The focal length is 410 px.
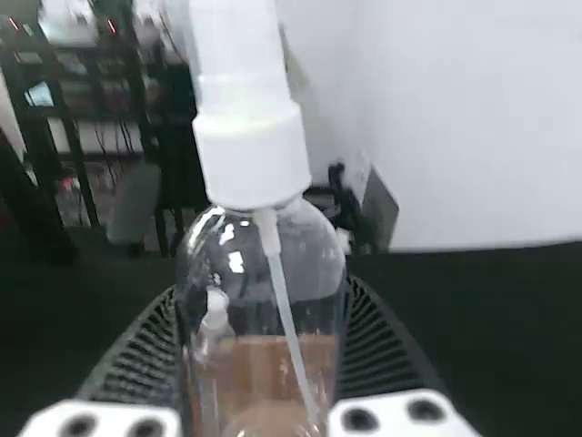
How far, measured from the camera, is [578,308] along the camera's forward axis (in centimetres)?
40.5

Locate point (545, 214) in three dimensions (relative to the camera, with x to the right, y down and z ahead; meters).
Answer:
(0.374, 0.002, 0.597)

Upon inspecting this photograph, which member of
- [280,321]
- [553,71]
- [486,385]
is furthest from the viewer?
[553,71]

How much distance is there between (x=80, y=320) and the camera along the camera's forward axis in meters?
0.368

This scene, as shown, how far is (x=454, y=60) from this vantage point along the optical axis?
83.2 centimetres

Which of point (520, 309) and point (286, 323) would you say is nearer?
point (286, 323)

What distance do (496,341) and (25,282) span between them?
0.445 meters

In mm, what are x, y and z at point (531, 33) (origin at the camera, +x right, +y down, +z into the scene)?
(364, -266, 611)

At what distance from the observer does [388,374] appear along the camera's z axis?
0.087m

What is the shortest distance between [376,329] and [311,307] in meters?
0.017

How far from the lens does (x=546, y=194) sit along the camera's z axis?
0.596m

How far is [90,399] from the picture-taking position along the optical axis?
80mm

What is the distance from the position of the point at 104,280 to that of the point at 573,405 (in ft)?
1.400

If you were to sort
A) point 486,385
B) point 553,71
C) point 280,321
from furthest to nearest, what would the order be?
point 553,71, point 486,385, point 280,321

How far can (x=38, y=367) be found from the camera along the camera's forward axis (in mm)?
332

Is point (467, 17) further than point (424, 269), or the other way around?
point (467, 17)

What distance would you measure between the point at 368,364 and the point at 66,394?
1.011 feet

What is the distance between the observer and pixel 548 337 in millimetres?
381

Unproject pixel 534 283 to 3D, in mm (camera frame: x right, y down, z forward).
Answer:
(258, 73, 430)

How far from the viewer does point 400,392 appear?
83 mm

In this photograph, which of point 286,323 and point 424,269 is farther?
point 424,269

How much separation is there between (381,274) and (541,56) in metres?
0.429

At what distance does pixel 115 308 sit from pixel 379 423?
13.94 inches
